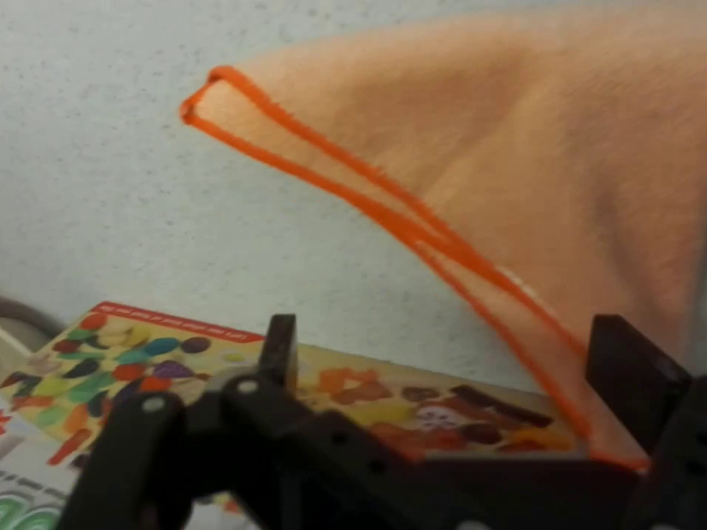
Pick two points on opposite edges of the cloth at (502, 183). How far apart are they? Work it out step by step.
True span ≈ 20.3 cm
Edge pixels: (185, 100), (706, 237)
Span in the image = √((706 − 185)² + (237 − 100)²) = 539 px
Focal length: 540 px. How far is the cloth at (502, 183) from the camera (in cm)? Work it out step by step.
Depth = focal length × true span / span in the image = 540 × 20.3 / 539 = 20.3 cm
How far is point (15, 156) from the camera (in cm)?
31.3
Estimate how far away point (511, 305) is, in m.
0.226
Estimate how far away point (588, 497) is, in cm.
8.6
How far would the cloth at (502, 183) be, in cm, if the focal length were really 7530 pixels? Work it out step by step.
Depth = focal length × true span / span in the image = 7530 × 20.3 / 539 = 283.6 cm
